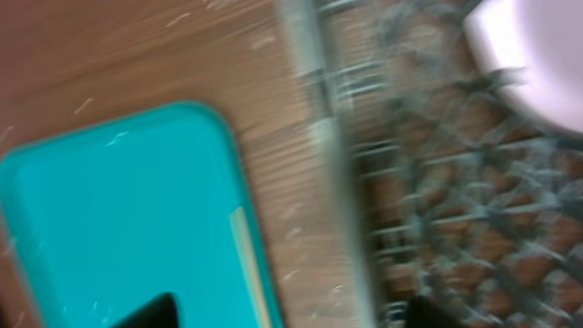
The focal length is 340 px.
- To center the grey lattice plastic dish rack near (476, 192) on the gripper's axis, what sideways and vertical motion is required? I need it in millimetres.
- You'd move 154 millimetres to the right and 51 millimetres down.
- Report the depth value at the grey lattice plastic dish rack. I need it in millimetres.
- Close to 283 millimetres.
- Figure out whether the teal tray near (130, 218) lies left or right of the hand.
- It's left for the teal tray.
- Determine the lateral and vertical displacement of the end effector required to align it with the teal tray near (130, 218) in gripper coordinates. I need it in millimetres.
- The in-plane displacement from the gripper axis to the teal tray near (130, 218) amounts to 181 millimetres to the left and 119 millimetres down.
